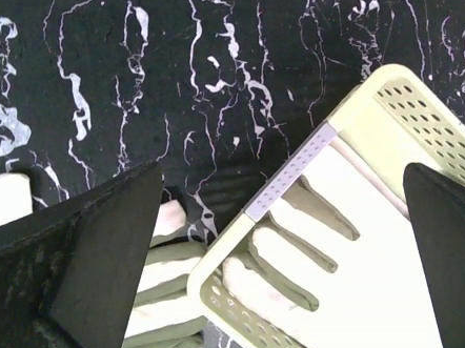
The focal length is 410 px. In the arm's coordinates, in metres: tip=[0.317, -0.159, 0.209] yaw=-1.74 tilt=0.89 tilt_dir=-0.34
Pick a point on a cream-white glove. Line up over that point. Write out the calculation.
Cream-white glove: pixel (372, 320)
Where the gripper would land: (236, 142)
Error right in the image ≈ 0.113 m
Error up in the image ≈ -0.149 m
Image right, in the arm's axes = (cos(yaw), sin(yaw)) = (cos(-1.74), sin(-1.74)) = (-0.168, -0.986)
Image up, in the arm's axes = (-sin(yaw), cos(yaw)) = (0.986, -0.168)
Move = error right × image right + error up × image up = 0.113 × (-0.168, -0.986) + (-0.149) × (0.986, -0.168) = (-0.166, -0.086) m
New position = tip + move = (0.317, -0.159) + (-0.166, -0.086) = (0.151, -0.245) m
Distance to move = √((-0.166)² + (-0.086)²) = 0.187 m
Already lined up (within 0.02 m)? 0.187 ≥ 0.02, so no
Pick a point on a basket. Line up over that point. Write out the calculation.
Basket: pixel (391, 118)
Where the gripper would land: (236, 142)
Error right in the image ≈ 0.132 m
Error up in the image ≈ 0.021 m
Image right, in the arm's axes = (cos(yaw), sin(yaw)) = (cos(-1.74), sin(-1.74)) = (-0.168, -0.986)
Image up, in the arm's axes = (-sin(yaw), cos(yaw)) = (0.986, -0.168)
Move = error right × image right + error up × image up = 0.132 × (-0.168, -0.986) + 0.021 × (0.986, -0.168) = (-0.001, -0.134) m
New position = tip + move = (0.317, -0.159) + (-0.001, -0.134) = (0.316, -0.293) m
Distance to move = √((-0.001)² + (-0.134)²) = 0.134 m
Already lined up (within 0.02 m)? 0.134 ≥ 0.02, so no
